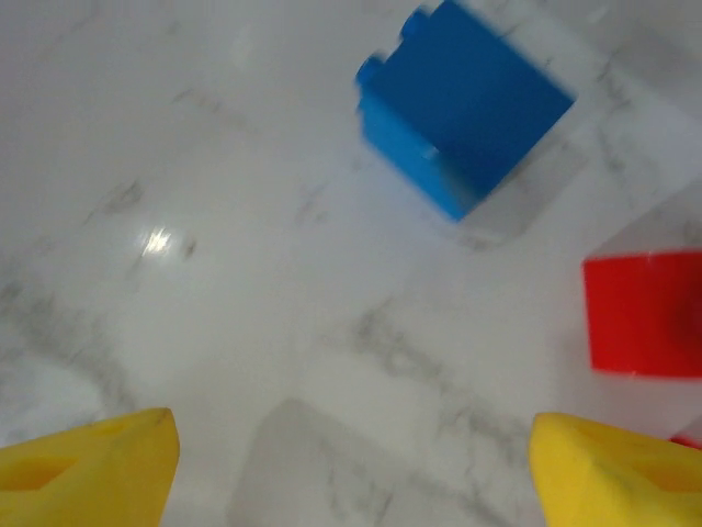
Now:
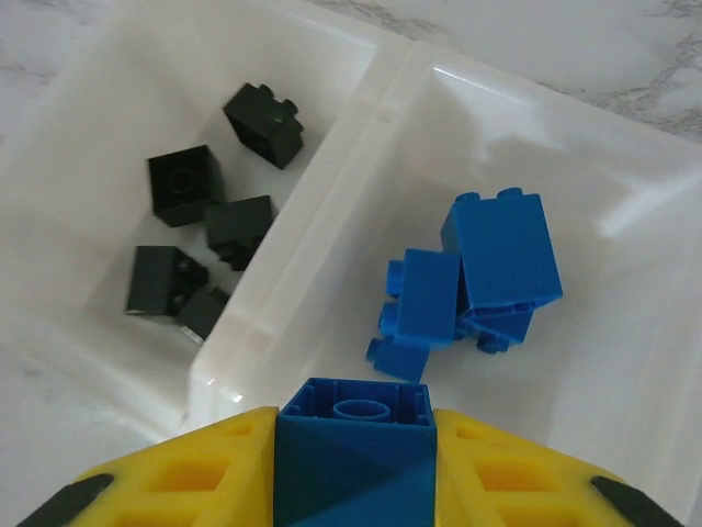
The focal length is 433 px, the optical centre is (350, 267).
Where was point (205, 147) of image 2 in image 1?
out of view
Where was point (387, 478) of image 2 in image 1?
moved
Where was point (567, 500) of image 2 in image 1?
on the gripper
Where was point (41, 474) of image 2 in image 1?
[262, 20]
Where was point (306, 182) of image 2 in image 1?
out of view
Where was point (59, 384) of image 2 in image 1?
out of view
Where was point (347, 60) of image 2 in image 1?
out of view
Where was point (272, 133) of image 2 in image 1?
out of view
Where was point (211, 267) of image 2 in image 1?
out of view
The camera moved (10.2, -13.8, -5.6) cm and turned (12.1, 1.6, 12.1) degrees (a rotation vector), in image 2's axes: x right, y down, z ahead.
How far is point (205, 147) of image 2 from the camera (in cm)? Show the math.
In image 1: out of view, so can't triangulate
Estimated depth ≈ 21.3 cm
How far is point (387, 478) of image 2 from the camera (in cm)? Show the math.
In image 1: it moved, so can't triangulate
Estimated depth ≈ 8.0 cm
